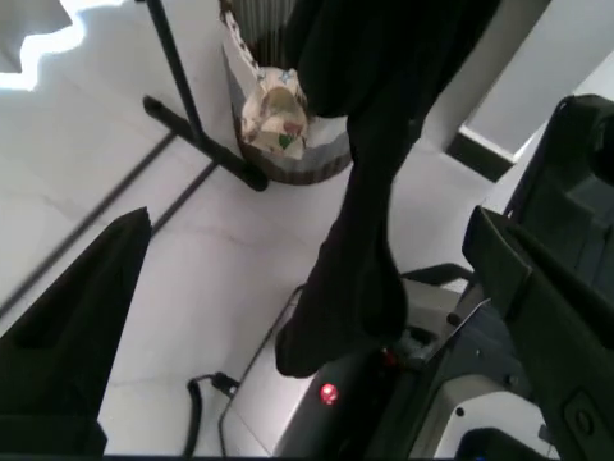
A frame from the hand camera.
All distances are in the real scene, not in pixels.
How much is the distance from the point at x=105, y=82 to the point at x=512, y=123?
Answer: I get 101.5 cm.
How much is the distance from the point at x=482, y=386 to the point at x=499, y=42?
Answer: I get 116.4 cm.
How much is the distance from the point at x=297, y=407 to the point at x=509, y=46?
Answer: I get 115.2 cm.
